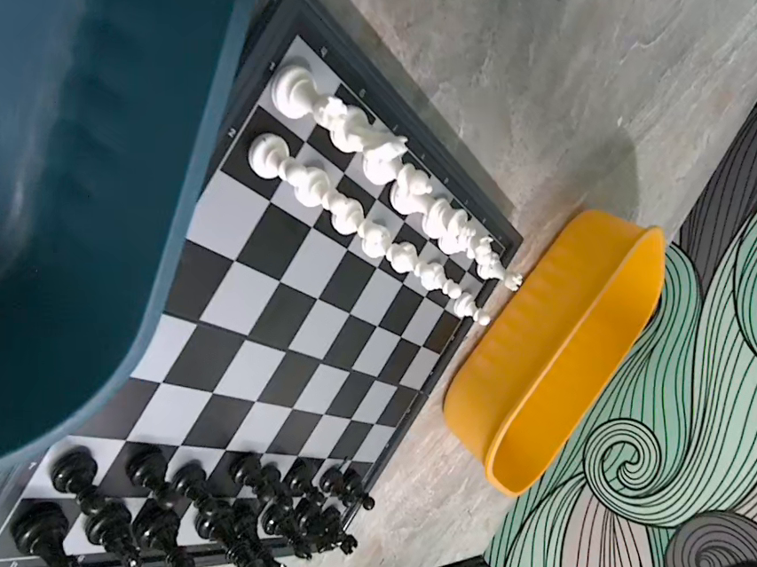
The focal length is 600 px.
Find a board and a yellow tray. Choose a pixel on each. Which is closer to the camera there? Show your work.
Board: pixel (299, 351), depth ≈ 30.5 cm
Yellow tray: pixel (535, 374), depth ≈ 45.4 cm
Depths: 30.5 < 45.4
Answer: board
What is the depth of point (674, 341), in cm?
82.5
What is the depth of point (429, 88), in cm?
31.7
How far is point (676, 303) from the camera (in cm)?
83.4
